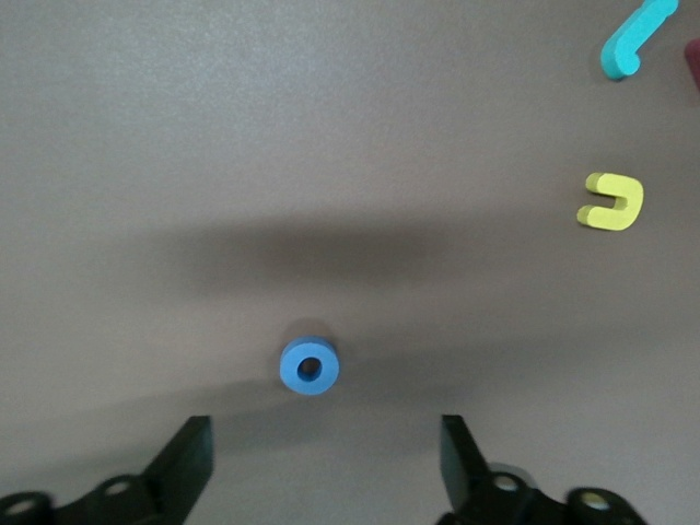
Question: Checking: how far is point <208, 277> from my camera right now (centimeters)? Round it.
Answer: 17 cm

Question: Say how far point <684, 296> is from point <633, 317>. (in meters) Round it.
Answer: 0.03 m

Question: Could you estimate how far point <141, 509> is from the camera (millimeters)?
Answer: 95 mm

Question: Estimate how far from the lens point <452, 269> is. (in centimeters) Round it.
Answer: 18 cm

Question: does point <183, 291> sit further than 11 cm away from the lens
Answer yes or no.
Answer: yes

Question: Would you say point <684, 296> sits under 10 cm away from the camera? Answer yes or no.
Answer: no

